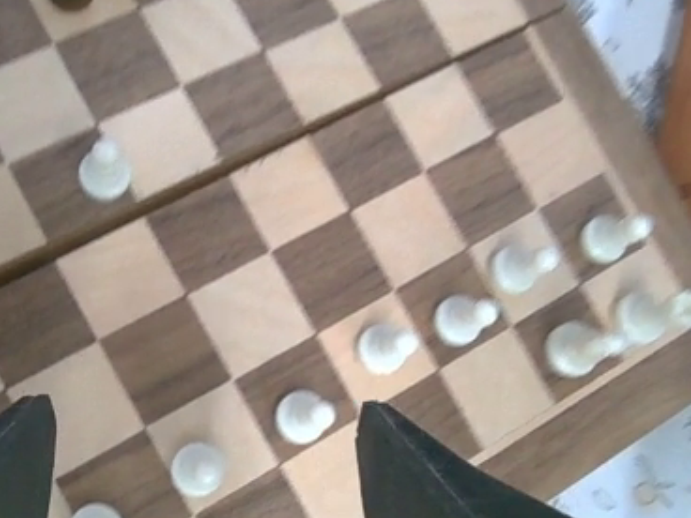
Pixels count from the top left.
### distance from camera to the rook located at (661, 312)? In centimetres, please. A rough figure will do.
29 cm from the camera.

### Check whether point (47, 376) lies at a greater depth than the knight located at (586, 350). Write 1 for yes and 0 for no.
0

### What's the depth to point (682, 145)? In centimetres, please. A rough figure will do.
The depth is 33 cm.

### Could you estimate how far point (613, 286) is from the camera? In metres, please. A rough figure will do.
Roughly 0.30 m from the viewpoint.

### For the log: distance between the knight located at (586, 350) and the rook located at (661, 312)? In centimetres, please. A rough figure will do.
Just about 4 cm.

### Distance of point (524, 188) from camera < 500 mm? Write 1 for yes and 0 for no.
1

